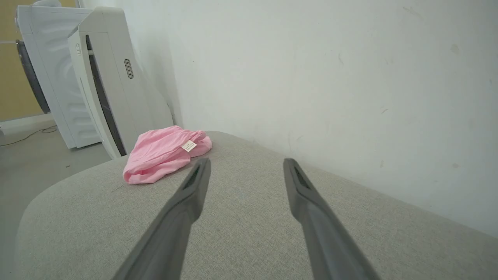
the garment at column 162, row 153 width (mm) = 181
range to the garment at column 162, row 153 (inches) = 15.7
